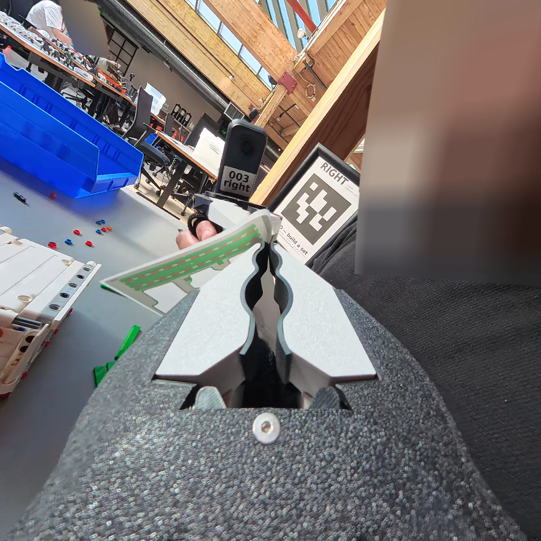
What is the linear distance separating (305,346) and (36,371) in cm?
22.0

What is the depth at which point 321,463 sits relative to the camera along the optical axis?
0.045 m

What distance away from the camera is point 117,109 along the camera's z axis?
4.270 metres

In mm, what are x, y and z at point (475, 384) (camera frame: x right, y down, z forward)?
(154, 86, 171)

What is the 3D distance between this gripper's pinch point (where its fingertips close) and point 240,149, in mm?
161

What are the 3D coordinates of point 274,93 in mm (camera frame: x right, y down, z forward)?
(82, -3574, 4581)

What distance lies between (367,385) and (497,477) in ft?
0.620

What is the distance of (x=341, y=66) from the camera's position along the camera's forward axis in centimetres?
388.0

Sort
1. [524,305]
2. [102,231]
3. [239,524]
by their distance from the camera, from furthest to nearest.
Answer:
[102,231] → [524,305] → [239,524]

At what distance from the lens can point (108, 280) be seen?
5.49 inches

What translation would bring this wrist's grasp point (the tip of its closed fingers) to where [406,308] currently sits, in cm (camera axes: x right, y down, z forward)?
(13.7, 5.2, 7.6)

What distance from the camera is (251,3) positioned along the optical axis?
4.075 meters

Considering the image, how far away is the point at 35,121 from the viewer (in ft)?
1.096

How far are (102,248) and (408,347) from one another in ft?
1.348

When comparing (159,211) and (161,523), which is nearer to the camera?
(161,523)

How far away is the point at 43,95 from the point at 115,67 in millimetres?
5320

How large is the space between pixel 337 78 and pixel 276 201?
52.7cm

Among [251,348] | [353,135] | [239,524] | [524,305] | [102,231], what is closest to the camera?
[239,524]

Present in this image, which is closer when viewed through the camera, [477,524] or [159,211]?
[477,524]

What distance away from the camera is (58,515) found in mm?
40

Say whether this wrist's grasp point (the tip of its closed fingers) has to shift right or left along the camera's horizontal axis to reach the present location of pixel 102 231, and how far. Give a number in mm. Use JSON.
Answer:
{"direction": "left", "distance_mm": 274}

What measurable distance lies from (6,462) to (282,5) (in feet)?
22.784

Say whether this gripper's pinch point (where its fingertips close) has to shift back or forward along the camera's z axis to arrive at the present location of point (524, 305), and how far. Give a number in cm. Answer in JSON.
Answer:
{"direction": "forward", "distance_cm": 2.3}

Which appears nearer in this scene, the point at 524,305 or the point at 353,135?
the point at 524,305

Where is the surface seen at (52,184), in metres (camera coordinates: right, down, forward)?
(-0.363, -0.144, 0.378)

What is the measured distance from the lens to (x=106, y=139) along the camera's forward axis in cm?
51.7

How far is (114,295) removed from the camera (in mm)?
279
